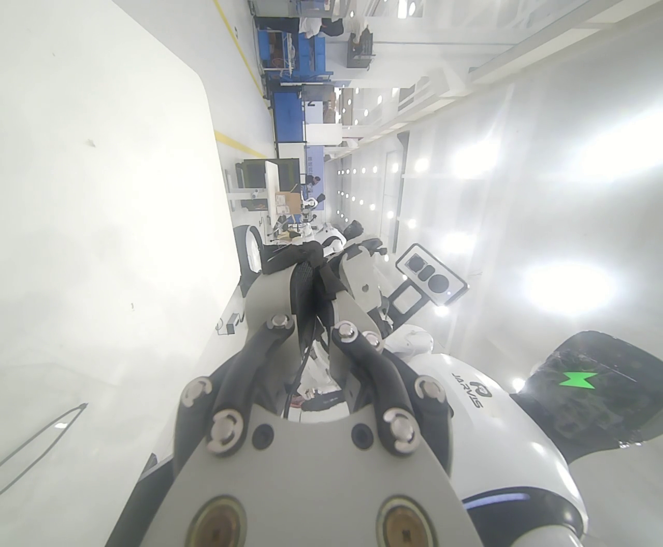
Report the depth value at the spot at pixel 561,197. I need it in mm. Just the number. 3237
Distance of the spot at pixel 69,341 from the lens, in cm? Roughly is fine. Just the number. 24
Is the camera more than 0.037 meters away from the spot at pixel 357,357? Yes.
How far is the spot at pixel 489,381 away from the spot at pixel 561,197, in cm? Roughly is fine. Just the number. 433
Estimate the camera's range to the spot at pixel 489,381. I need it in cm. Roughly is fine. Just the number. 45
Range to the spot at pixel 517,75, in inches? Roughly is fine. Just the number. 148
